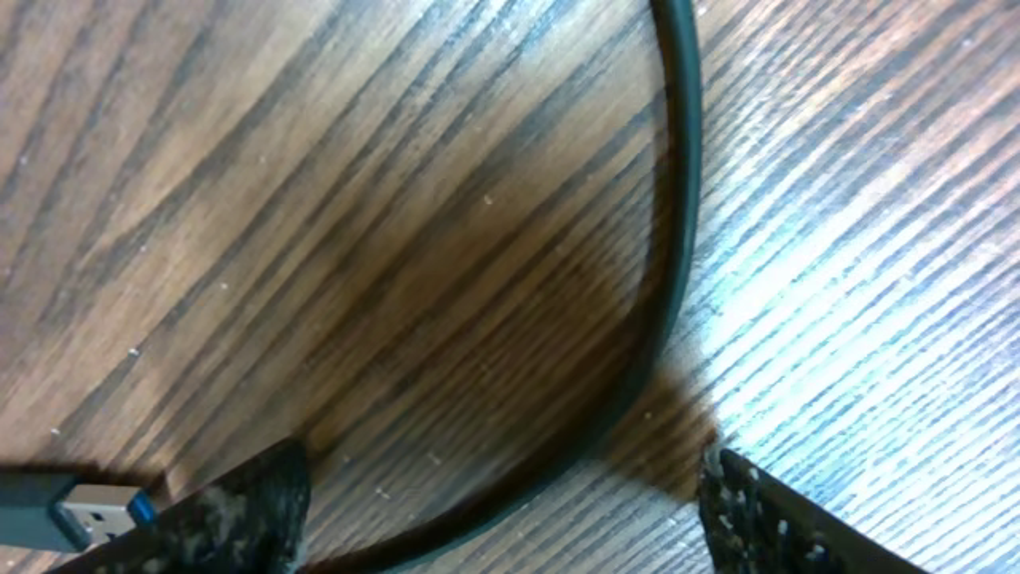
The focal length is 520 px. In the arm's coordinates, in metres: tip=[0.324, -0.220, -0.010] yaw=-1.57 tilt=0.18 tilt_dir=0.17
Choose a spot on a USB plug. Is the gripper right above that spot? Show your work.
USB plug: pixel (66, 514)
Spot straight below the gripper: (506, 467)
Error right in the picture ≈ -0.081 m
Error up in the picture ≈ -0.008 m
Picture right, in the arm's axes = (cos(yaw), sin(yaw)) = (cos(-1.57), sin(-1.57)) = (0.001, -1.000)
Picture up, in the arm's axes = (-sin(yaw), cos(yaw)) = (1.000, 0.001)
Move = error right × picture right + error up × picture up = -0.081 × (0.001, -1.000) + (-0.008) × (1.000, 0.001) = (-0.008, 0.081) m
Goal = tip + move = (0.324, -0.220) + (-0.008, 0.081) = (0.316, -0.139) m
Distance to move = √((-0.008)² + 0.081²) = 0.081 m
Lined up (within 0.02 m)? 0.081 ≥ 0.02, so no
